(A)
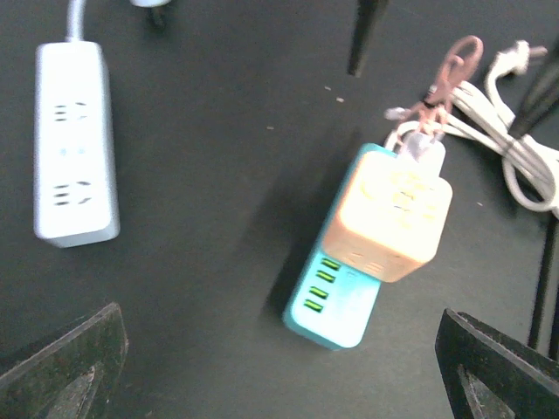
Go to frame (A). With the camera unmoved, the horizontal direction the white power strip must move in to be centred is right.
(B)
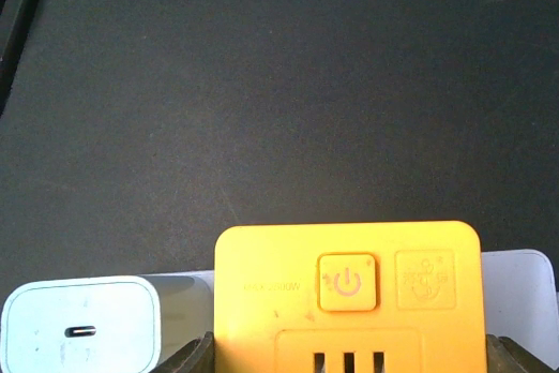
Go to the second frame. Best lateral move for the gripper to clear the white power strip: left.
